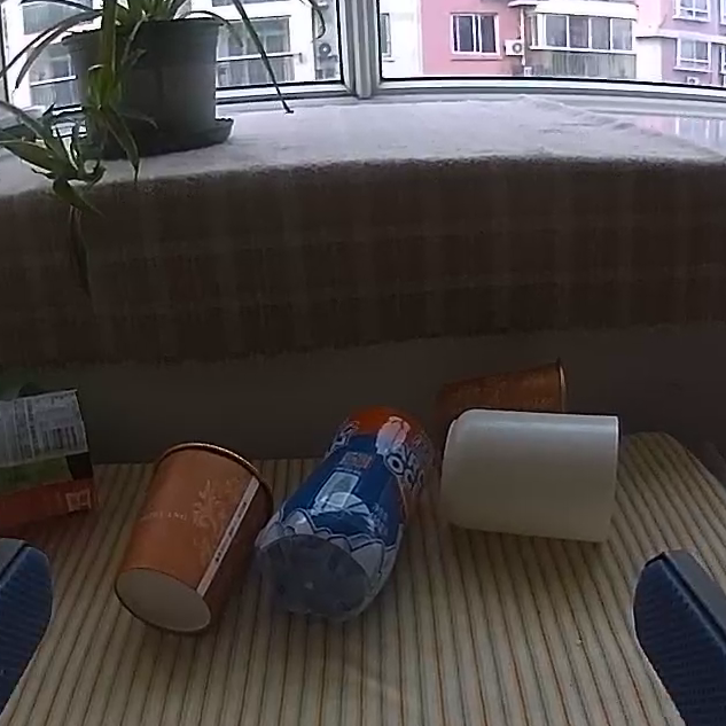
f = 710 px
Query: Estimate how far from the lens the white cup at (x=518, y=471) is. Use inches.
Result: 14.7 in
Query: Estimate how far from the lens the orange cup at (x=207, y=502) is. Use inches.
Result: 13.9 in
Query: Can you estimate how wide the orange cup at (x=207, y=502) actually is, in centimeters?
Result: 6.2 cm
